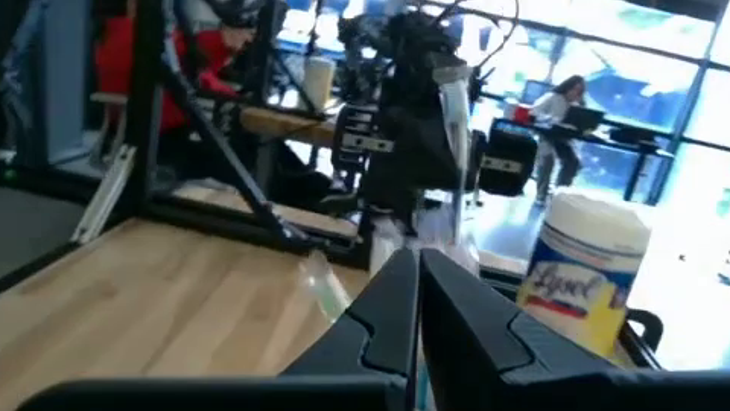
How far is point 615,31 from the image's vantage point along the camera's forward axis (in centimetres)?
401.2

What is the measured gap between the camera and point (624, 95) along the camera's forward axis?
4.13 m

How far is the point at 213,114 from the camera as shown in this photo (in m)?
1.80

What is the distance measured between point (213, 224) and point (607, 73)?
423.3 cm

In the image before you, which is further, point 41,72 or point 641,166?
point 641,166

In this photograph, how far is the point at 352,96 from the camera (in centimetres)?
42.0

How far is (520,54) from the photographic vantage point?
4202mm

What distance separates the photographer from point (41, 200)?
0.73 m

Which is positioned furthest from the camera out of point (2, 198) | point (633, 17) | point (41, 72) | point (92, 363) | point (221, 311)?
point (633, 17)

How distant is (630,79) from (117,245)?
443.4 cm

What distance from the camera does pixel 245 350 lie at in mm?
501

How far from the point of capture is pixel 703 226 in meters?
4.18

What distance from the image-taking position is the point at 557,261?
48.2cm

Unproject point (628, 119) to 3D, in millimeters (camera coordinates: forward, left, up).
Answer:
(4183, -2287, 745)

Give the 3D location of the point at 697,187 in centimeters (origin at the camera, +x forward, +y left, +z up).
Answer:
(419.1, -289.3, 15.2)

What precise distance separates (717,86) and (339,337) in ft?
16.30

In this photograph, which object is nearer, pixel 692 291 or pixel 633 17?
pixel 692 291

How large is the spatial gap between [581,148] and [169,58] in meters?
3.93

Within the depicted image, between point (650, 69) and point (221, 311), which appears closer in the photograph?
point (221, 311)

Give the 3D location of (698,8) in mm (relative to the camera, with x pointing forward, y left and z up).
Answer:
(3840, -2700, 1591)

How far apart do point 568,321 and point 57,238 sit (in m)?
0.61

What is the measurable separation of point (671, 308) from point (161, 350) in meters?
3.05

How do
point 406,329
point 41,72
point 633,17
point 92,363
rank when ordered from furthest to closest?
point 633,17 → point 41,72 → point 92,363 → point 406,329
